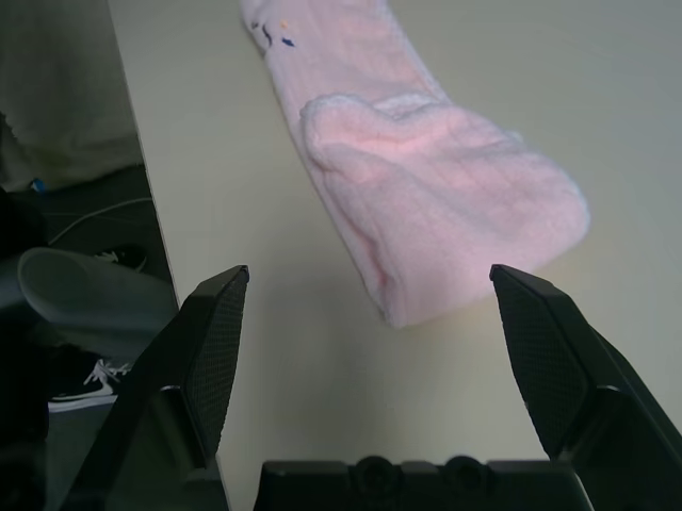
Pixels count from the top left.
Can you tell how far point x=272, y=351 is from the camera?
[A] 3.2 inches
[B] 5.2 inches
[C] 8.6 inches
C
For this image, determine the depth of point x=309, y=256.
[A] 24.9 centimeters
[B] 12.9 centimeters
A
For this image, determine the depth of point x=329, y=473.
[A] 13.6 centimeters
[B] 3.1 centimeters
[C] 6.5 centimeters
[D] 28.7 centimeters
C
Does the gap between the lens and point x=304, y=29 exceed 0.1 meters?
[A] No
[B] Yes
B
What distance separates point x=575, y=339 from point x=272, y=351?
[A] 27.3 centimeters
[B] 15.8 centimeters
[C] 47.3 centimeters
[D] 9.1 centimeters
B
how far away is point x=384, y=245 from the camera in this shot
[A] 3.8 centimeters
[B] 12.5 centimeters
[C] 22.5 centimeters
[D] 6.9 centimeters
C
